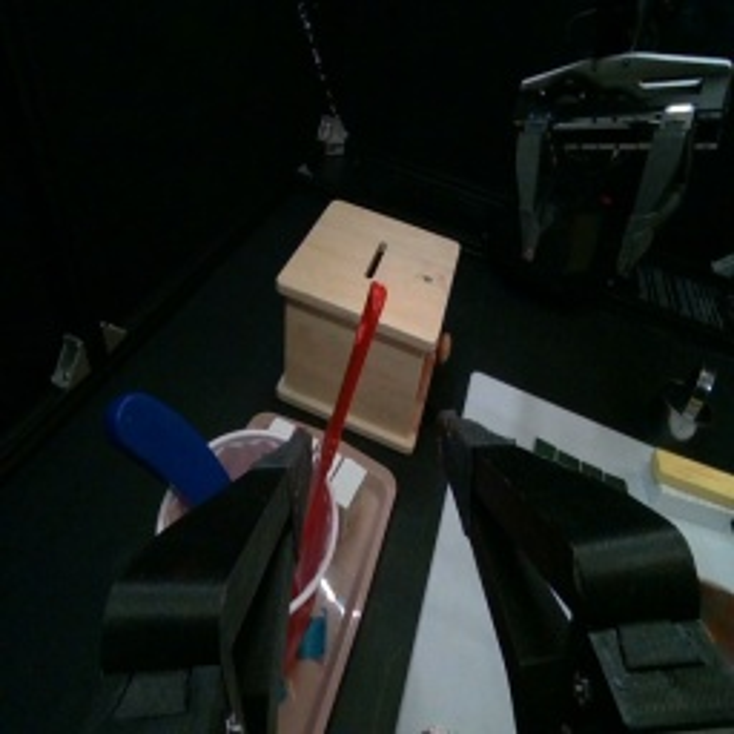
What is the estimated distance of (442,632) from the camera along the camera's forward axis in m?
0.334

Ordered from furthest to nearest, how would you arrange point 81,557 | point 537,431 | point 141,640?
point 537,431
point 81,557
point 141,640

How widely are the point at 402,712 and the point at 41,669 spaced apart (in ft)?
0.779

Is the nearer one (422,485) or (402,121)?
(422,485)

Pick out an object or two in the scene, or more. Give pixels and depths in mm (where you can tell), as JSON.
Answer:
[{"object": "red spatula", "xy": [351, 374]}, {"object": "wooden slotted box", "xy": [356, 253], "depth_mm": 446}, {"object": "pink tray", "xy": [371, 517], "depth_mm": 383}]

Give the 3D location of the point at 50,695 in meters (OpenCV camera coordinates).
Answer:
(-0.202, 0.154, 0.282)

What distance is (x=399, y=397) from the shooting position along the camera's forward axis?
413mm

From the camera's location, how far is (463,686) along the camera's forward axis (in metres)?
0.313

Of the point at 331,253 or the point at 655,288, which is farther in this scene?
the point at 655,288

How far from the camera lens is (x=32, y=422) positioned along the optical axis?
382 mm

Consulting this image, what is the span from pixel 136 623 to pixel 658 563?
8.3 cm

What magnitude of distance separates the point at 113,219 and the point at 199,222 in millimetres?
135

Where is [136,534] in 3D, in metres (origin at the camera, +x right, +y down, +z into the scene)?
(-0.183, 0.097, 0.350)

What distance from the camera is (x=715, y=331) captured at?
632mm

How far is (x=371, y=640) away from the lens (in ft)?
1.066

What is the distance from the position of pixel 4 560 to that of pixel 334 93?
72.9 centimetres

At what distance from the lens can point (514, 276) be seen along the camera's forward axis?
0.650 metres

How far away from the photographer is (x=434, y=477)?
1.368 ft
